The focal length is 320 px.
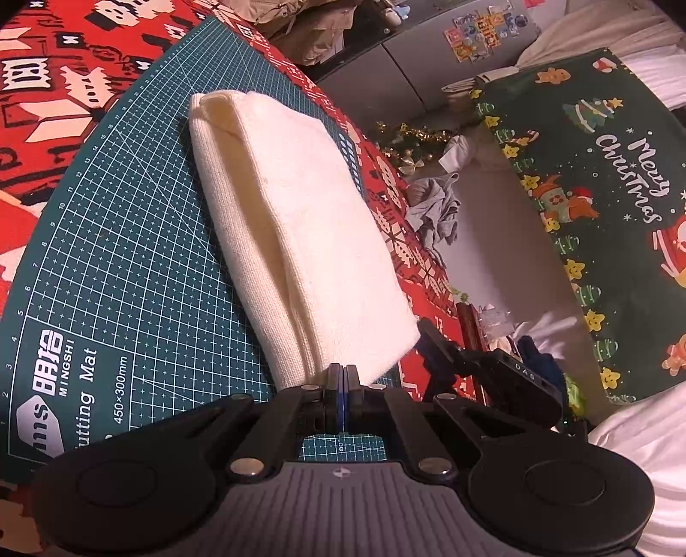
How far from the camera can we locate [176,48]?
7.13 inches

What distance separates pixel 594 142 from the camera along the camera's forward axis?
0.82m

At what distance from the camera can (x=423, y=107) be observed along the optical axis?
148.1cm

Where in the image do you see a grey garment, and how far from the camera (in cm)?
(433, 206), 55.7 cm

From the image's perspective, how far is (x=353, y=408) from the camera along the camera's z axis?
104mm

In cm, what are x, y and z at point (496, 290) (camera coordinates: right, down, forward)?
(56.8, -3.1, 107.5)

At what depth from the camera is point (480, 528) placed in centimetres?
4.0

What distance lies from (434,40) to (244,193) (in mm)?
1605

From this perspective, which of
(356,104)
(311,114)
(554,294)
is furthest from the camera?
(356,104)

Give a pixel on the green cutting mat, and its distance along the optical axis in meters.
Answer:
(129, 257), 0.120 meters

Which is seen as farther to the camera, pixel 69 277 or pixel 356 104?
pixel 356 104

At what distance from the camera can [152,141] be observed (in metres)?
0.15

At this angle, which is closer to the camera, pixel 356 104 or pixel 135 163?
pixel 135 163

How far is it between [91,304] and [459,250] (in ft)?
4.25

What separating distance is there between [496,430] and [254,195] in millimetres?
146

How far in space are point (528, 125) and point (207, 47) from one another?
1281 millimetres

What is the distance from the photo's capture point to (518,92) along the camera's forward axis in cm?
104.0

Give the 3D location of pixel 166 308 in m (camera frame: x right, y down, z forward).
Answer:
(-0.080, 0.005, 0.130)

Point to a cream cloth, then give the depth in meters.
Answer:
[300, 223], 0.165 meters

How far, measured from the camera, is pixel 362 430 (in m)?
0.10
